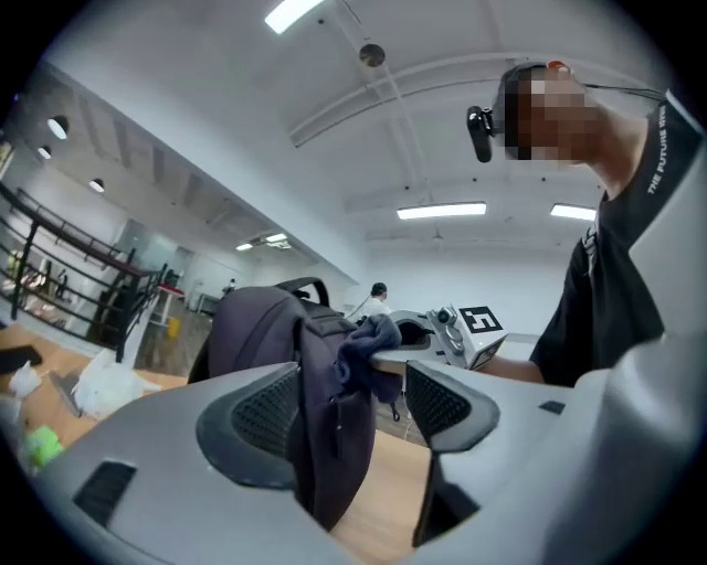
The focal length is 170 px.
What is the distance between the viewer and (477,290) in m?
2.774

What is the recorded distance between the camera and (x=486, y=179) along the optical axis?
1.857m

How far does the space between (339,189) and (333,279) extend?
2269 mm

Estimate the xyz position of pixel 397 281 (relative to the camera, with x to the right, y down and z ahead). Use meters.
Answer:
(0.927, 0.017, 3.621)

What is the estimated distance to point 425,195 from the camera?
2512mm

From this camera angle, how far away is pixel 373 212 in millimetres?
3192

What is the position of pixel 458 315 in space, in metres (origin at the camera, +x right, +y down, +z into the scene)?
(0.149, 0.049, 0.216)

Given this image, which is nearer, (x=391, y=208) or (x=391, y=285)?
(x=391, y=208)

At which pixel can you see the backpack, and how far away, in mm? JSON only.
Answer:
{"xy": [260, 332], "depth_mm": 153}

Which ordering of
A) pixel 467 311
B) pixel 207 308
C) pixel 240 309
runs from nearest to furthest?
1. pixel 240 309
2. pixel 467 311
3. pixel 207 308

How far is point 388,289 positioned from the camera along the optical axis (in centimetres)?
366.1

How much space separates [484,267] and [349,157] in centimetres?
316.1

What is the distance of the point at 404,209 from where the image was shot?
2276 mm

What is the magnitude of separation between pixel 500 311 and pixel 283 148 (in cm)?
453.0

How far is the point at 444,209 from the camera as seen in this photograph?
2014 mm

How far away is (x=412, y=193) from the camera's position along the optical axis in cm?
257.5

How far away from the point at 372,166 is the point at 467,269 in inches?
102.89

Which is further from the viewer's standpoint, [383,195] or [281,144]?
[383,195]
